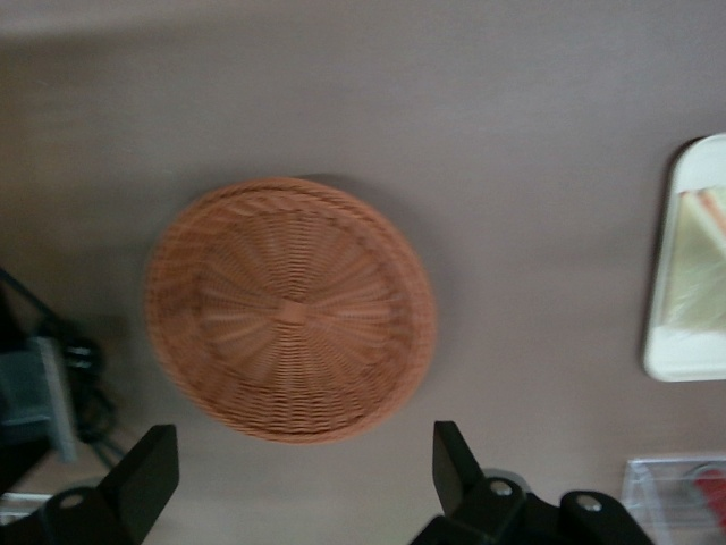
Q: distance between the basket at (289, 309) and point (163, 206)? 17.1 centimeters
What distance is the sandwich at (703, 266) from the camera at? 45.3 centimeters
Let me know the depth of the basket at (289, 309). 48.6 centimeters
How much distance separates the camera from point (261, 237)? 45.8 centimeters
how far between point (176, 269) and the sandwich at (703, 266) 54.2 centimeters
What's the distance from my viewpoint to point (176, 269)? 44.4 centimeters
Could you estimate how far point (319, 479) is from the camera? 57.7 centimeters
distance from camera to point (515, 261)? 46.5 centimeters
